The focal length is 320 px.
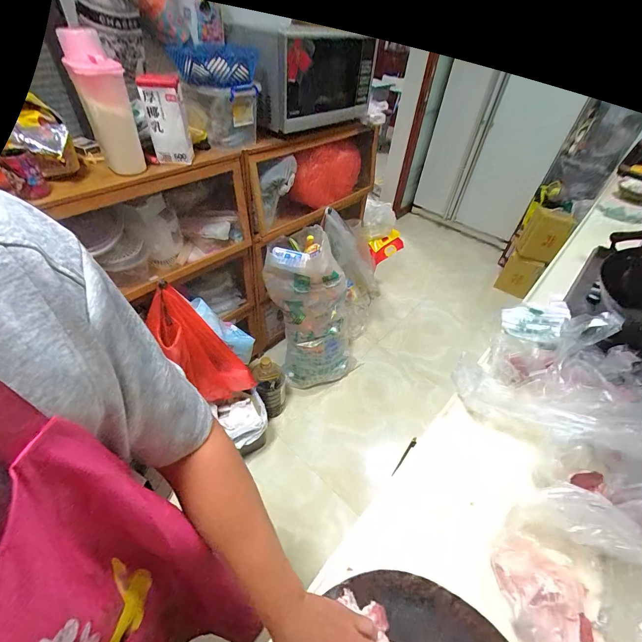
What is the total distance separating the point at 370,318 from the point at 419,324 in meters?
0.35

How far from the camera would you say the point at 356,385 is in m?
1.81

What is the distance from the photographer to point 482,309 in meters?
2.27

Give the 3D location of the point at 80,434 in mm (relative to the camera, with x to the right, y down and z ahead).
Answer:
(-167, 80, 218)

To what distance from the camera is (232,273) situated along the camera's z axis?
1.45 metres

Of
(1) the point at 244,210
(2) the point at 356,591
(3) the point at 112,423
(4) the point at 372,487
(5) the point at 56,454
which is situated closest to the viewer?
(5) the point at 56,454

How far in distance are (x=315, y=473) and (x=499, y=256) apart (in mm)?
2186

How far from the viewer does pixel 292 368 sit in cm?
164.3

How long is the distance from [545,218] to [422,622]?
251.3 cm

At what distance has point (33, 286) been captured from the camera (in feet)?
0.65

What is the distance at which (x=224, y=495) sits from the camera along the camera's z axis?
1.207 ft

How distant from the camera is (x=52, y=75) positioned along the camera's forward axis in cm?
89.2

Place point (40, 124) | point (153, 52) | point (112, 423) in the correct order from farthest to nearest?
1. point (153, 52)
2. point (40, 124)
3. point (112, 423)

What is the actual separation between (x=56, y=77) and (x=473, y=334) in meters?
2.20

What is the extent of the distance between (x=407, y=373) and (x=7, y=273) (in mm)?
1862

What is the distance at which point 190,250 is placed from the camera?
3.890 ft

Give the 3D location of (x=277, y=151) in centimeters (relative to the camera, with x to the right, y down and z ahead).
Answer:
(-14.7, -56.1, 108.0)

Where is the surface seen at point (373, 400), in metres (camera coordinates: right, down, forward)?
(0.283, 0.435, 1.733)

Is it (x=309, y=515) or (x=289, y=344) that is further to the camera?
(x=289, y=344)

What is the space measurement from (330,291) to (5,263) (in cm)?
123.3

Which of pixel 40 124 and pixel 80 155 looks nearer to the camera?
pixel 40 124

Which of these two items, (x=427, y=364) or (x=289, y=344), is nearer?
(x=289, y=344)

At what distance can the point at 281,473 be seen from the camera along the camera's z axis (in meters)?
1.40
